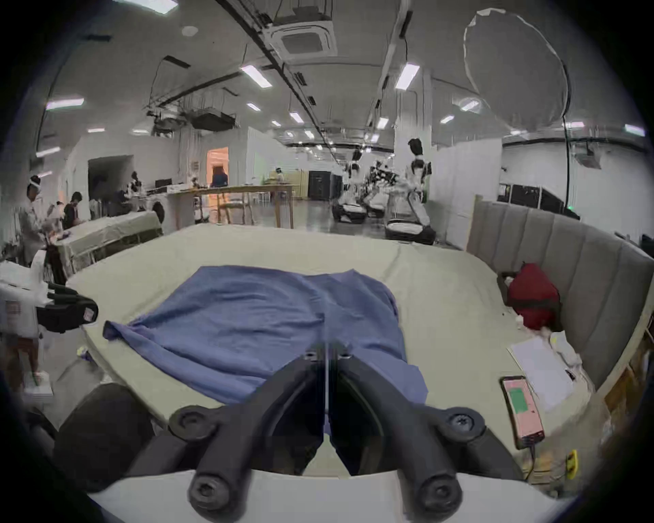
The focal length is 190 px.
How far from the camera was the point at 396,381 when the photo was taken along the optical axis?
0.258 m

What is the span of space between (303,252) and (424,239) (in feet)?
6.656

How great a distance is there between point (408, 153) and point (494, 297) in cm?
577.5

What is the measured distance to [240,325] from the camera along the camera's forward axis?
357 millimetres

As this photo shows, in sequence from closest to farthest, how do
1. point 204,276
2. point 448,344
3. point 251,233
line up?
point 448,344 < point 204,276 < point 251,233

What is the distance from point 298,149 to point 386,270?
337.52 inches

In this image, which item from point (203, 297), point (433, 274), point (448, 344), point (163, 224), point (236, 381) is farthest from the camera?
point (163, 224)

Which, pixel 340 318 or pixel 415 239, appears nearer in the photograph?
pixel 340 318

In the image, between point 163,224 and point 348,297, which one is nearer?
point 348,297

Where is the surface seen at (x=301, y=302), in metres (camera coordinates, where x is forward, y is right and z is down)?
(0.446, -0.059, 0.095)

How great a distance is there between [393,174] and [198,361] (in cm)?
247.9

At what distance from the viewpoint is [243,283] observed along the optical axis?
0.499 meters

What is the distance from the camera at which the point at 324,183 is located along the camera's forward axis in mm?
7904

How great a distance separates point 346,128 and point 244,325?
29.583 feet

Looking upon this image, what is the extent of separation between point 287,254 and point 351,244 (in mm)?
350

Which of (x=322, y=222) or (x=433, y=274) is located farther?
(x=322, y=222)

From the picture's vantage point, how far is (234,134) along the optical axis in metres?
5.748

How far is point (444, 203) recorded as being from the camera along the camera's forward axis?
2945 millimetres

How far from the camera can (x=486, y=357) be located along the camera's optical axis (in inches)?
11.49

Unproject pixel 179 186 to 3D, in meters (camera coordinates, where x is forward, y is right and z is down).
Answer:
(2.126, -2.131, -1.097)

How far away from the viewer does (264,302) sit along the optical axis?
1.418 ft

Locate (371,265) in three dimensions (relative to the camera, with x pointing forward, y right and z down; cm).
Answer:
(72.9, 17.1, 1.3)

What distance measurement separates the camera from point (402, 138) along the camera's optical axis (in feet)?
15.560
